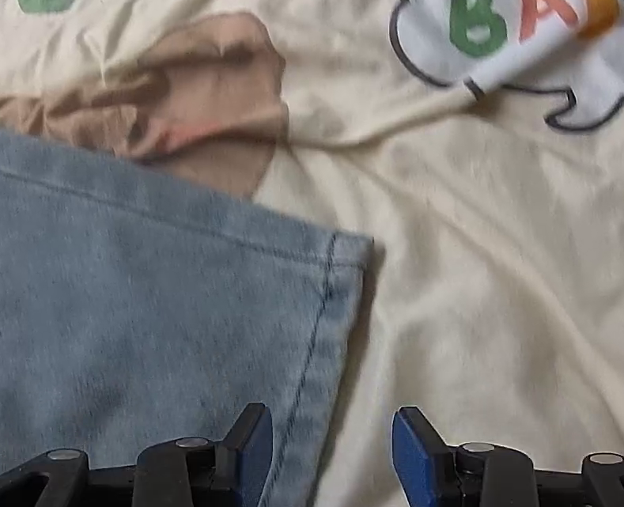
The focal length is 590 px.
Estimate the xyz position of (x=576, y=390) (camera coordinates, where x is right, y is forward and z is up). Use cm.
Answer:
(10.4, 21.1, -5.3)

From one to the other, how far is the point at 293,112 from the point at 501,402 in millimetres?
162

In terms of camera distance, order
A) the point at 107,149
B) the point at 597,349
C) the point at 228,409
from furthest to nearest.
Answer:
1. the point at 107,149
2. the point at 228,409
3. the point at 597,349

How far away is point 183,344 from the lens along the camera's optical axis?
10.14 inches

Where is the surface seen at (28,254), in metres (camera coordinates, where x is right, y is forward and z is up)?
(-0.152, 0.290, 0.001)

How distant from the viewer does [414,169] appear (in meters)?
0.260

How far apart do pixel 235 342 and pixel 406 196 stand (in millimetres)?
99

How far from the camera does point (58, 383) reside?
0.863 ft

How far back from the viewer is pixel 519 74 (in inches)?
10.21

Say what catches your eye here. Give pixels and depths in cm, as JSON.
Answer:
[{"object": "cream bedsheet", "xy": [546, 257], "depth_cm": 22.8}]

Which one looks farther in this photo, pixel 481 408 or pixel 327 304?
pixel 327 304

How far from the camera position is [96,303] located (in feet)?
0.895

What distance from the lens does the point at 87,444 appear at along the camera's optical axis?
25.1 cm

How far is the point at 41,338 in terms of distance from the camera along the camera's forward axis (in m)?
0.273

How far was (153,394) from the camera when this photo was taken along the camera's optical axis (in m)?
0.253

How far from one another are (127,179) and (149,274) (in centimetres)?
5.0

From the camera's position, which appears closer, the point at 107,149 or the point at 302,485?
the point at 302,485

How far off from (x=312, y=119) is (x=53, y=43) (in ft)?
0.633
